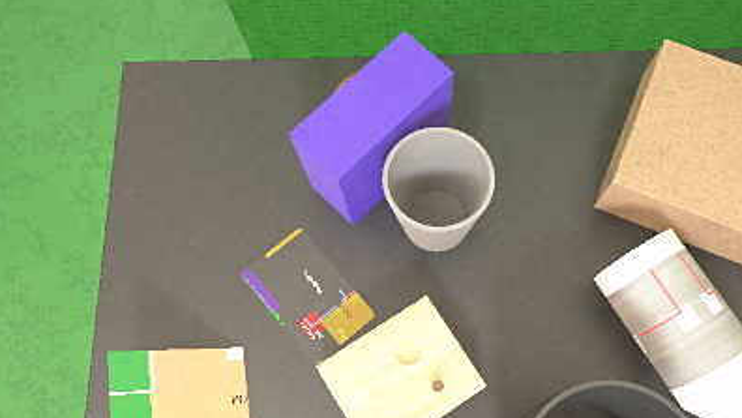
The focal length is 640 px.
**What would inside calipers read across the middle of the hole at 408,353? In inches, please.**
~0.6 in

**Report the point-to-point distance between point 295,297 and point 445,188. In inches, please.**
~5.2 in

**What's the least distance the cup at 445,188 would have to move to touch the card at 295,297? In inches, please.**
~2.1 in

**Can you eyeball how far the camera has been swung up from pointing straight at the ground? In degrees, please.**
~20 deg

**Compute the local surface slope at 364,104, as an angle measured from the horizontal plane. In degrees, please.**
~0 deg

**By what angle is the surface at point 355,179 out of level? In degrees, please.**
~89 deg

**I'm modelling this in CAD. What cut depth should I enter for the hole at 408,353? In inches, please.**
~0.2 in

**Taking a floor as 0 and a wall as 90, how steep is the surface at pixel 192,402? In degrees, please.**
~45 deg

